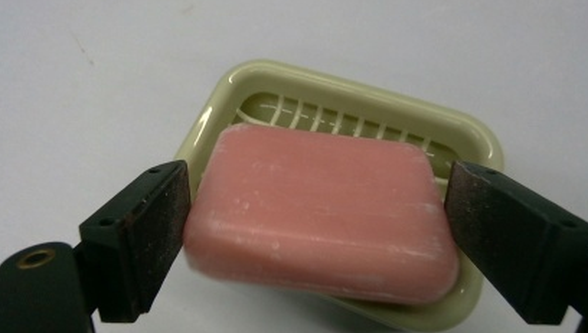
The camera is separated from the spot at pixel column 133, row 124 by 175 millimetres.
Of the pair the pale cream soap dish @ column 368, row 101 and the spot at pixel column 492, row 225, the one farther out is the pale cream soap dish @ column 368, row 101.
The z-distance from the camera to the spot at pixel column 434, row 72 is 172 millimetres.
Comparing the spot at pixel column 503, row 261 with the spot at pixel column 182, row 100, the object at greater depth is the spot at pixel column 182, row 100.
